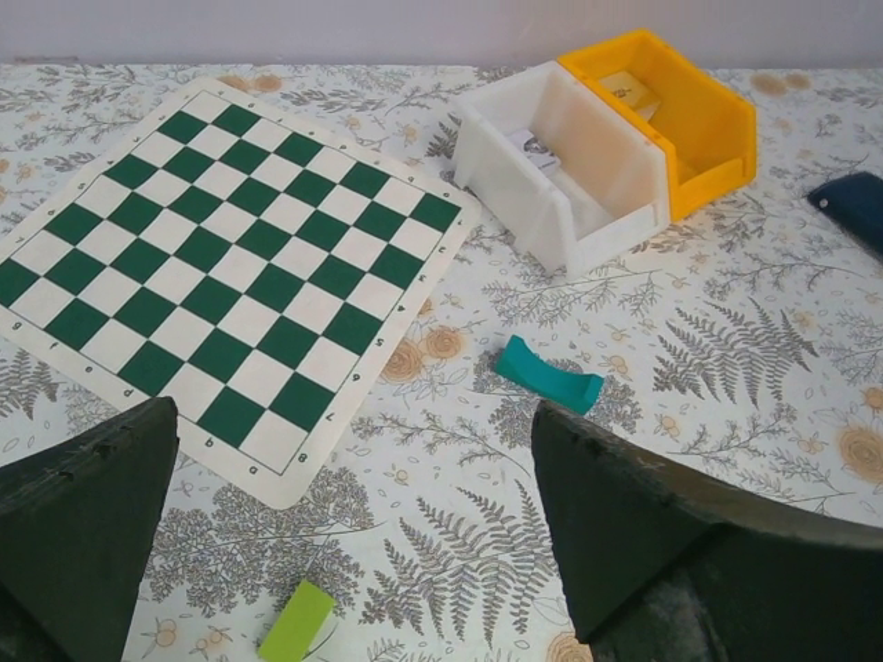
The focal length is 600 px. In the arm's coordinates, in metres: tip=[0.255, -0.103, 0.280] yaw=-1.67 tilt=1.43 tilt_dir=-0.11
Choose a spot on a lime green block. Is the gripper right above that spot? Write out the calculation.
Lime green block: pixel (309, 607)
Where the gripper would land: (325, 587)
Offset right in the image ≈ -0.010 m
Offset up in the image ≈ -0.014 m
Image right, in the arm's axes = (cos(yaw), sin(yaw)) = (cos(-1.67), sin(-1.67)) = (-0.099, -0.995)
Image up, in the arm's axes = (-sin(yaw), cos(yaw)) = (0.995, -0.099)
Move = offset right × image right + offset up × image up = -0.010 × (-0.099, -0.995) + (-0.014) × (0.995, -0.099) = (-0.013, 0.011) m
New position = tip + move = (0.255, -0.103) + (-0.013, 0.011) = (0.242, -0.092) m
Distance to move = √((-0.013)² + 0.011²) = 0.017 m
Lined up (within 0.02 m)? 0.017 < 0.02, so yes
